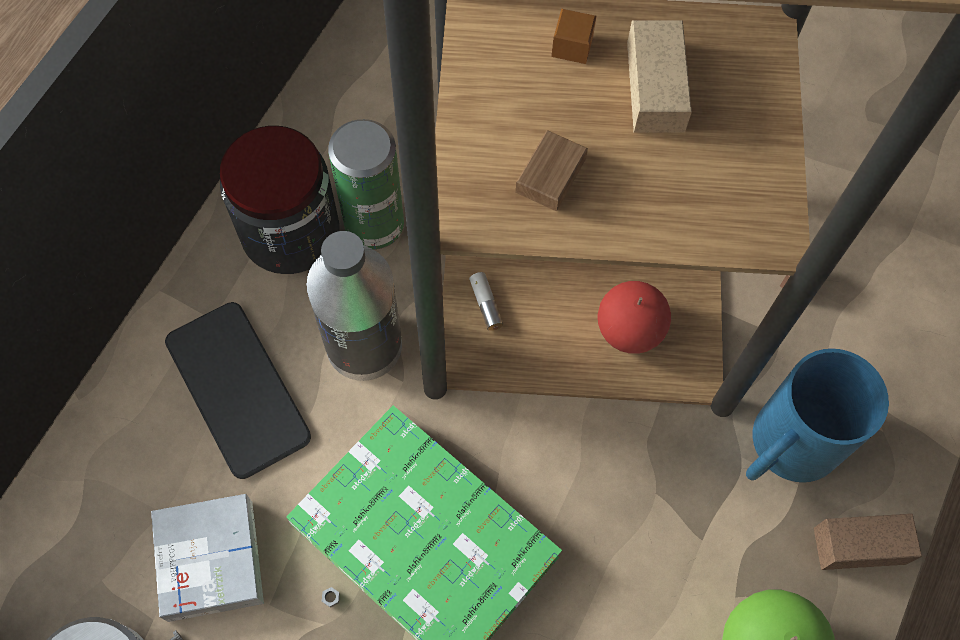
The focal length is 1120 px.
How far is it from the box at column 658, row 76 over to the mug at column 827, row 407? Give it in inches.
Approx. 14.0 in.

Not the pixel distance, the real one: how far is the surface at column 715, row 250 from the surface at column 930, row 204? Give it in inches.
Approx. 16.3 in.

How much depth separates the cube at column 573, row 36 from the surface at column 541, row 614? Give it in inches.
Approx. 5.4 in.

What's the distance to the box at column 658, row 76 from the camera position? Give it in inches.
Approx. 28.4 in.

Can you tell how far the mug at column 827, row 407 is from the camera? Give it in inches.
Approx. 36.6 in.

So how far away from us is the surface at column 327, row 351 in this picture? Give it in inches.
Approx. 36.2 in.

